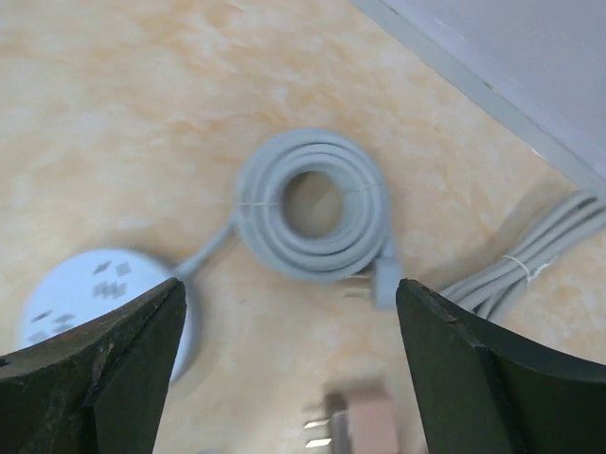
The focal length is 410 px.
[request] Give an estimate of the distance between the spot at pixel <92, 143> and the spot at pixel <153, 409>. Measure in inches.
[reply] Approx. 10.1 inches
[request] Given the spot at pixel <306, 254> and the spot at pixel <309, 28>, return the one farther from the camera.
[reply] The spot at pixel <309, 28>
[request] Please compare the spot at pixel <330, 25> and the spot at pixel <258, 158> and say which is nearer to the camera.
[reply] The spot at pixel <258, 158>
[request] Kindly provide the distance between the spot at pixel <258, 158> and the spot at pixel <306, 254>. Measure in inches.
[reply] Approx. 2.9 inches
